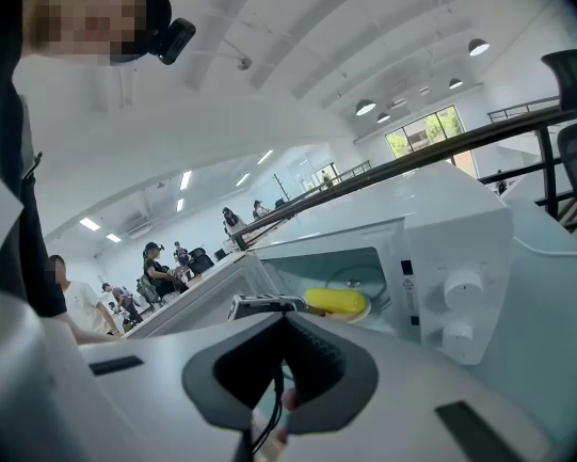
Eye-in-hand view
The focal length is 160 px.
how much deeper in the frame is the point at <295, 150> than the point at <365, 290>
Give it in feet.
14.6 feet
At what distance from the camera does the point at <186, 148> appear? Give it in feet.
7.2 feet
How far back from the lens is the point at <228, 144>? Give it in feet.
8.7 feet
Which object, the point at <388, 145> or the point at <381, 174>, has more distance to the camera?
the point at <388, 145>
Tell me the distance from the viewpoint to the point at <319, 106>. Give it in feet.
14.4 feet
